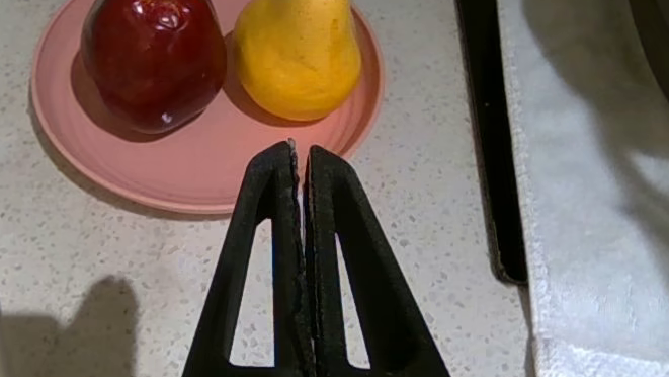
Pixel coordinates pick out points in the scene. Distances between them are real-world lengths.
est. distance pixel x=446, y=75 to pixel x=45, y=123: 9 in.
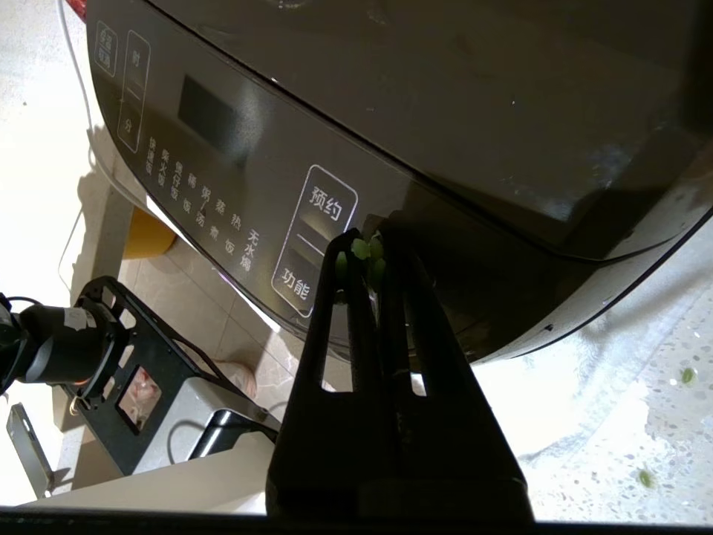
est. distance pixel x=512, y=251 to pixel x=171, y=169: 5 in.
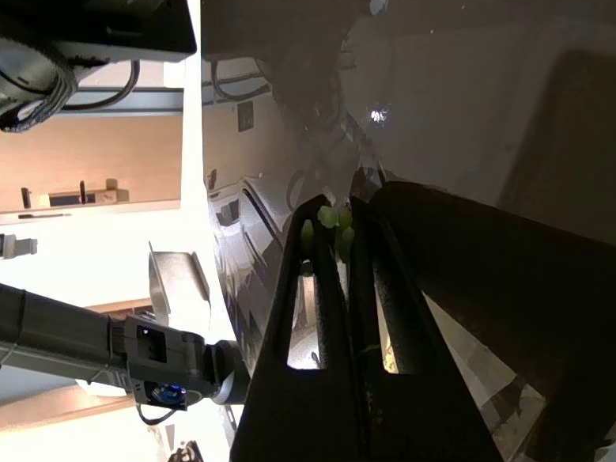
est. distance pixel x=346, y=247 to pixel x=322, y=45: 3 in.
